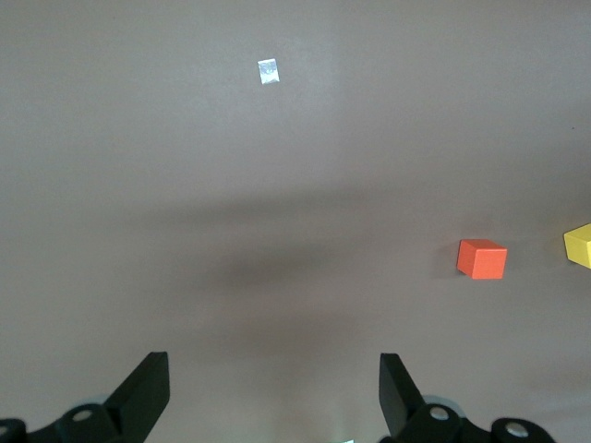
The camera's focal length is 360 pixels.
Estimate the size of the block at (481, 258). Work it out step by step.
Physical size: about 6.4 cm
Opposite edges: (479, 278), (484, 239)
Apparent size = sqrt((484 - 479)^2 + (278 - 239)^2) = 39 px
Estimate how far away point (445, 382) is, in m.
0.647
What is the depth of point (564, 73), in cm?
52.1
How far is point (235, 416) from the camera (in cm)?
62.3
